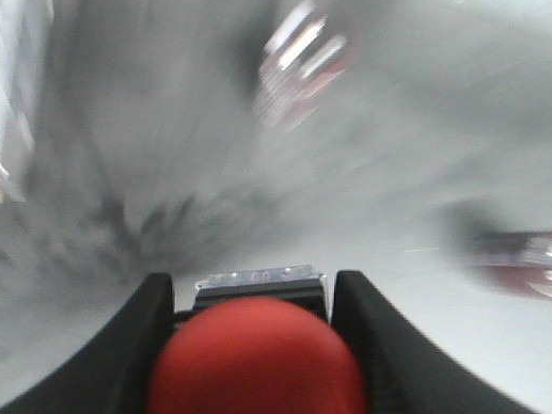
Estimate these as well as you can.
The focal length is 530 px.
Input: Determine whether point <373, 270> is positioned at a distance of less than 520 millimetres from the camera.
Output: yes
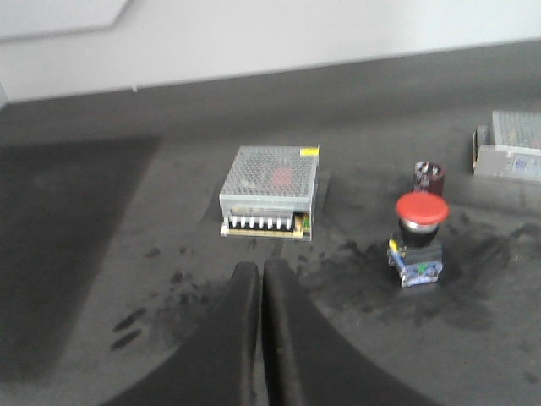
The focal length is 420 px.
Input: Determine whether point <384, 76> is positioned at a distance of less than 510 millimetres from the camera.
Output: no
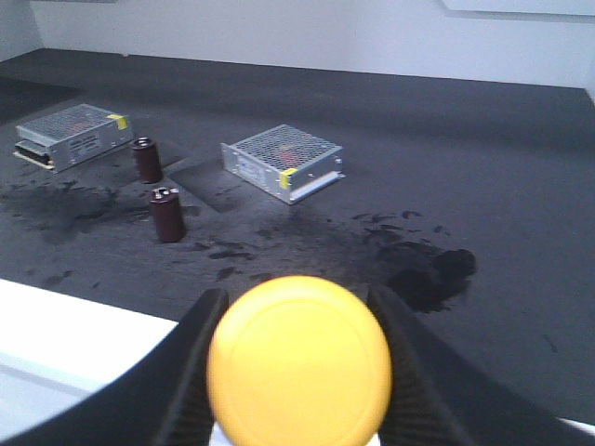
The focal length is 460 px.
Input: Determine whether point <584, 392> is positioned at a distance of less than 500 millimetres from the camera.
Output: yes
